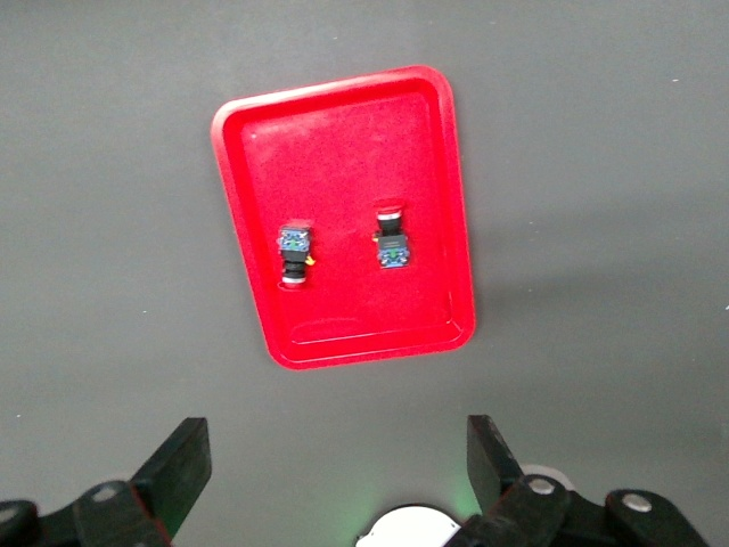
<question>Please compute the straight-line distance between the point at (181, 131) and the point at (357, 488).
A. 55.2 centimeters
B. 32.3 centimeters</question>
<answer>A</answer>
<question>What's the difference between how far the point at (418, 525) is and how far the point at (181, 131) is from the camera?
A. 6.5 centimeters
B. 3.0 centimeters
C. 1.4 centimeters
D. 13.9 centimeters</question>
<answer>D</answer>
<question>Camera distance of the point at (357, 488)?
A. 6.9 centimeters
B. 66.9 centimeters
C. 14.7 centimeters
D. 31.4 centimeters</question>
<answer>B</answer>
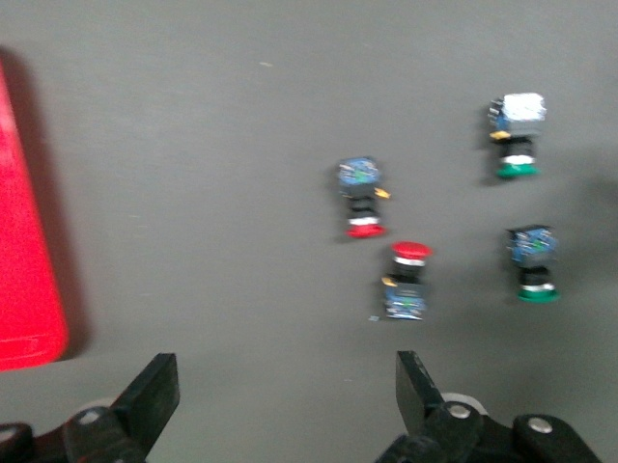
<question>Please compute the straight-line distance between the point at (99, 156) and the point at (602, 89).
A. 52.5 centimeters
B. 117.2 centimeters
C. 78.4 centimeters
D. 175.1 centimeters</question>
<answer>A</answer>
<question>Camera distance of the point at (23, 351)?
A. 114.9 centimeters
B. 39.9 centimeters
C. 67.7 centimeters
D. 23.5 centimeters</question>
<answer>B</answer>
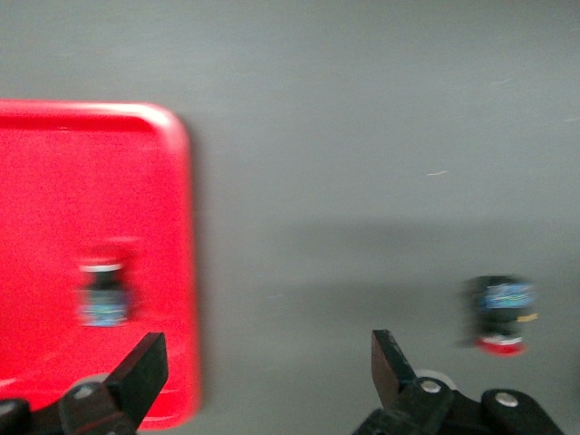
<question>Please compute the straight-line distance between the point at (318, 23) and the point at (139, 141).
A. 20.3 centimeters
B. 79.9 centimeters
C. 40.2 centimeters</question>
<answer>A</answer>
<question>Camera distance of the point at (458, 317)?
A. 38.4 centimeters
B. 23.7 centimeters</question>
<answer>A</answer>
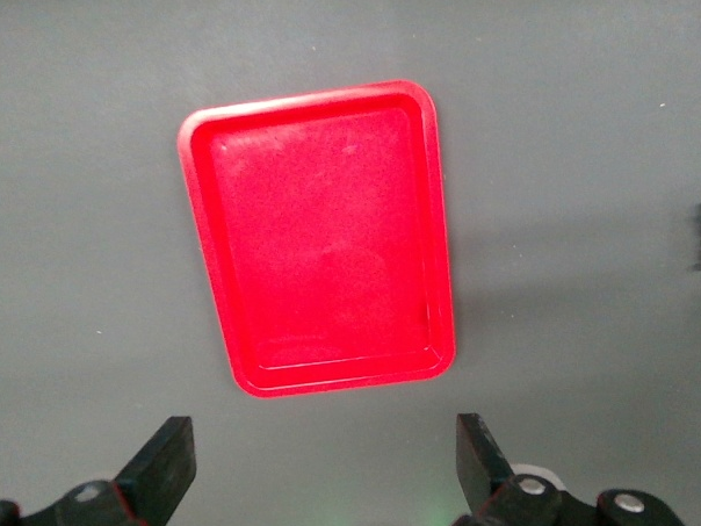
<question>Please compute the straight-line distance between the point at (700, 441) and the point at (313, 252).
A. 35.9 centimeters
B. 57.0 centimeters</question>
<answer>B</answer>
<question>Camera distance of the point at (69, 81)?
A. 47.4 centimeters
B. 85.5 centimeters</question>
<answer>A</answer>
